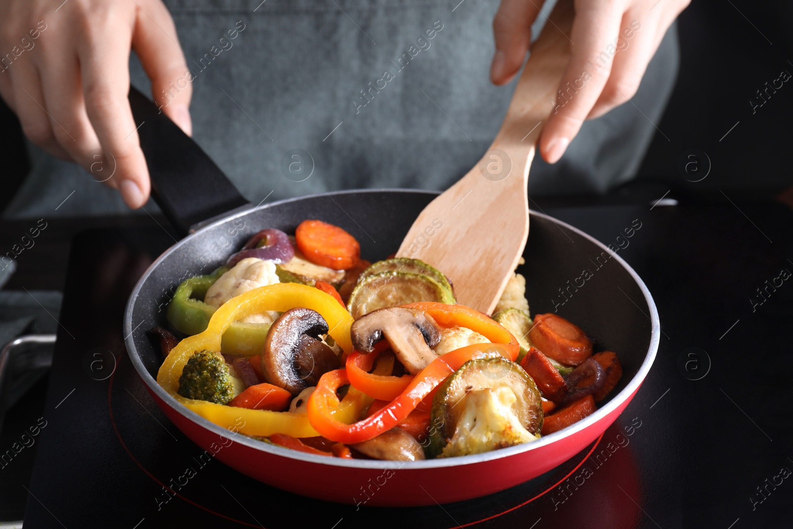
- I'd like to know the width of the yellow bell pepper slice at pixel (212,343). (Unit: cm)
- about 6.8 cm
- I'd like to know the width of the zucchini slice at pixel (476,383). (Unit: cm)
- about 4.4 cm
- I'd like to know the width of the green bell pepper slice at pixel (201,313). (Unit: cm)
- about 3.7 cm
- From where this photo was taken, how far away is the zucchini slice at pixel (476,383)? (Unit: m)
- about 0.349 m
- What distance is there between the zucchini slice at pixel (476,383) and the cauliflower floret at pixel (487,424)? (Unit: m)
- about 0.022 m
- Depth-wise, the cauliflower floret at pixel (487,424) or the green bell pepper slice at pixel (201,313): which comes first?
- the cauliflower floret
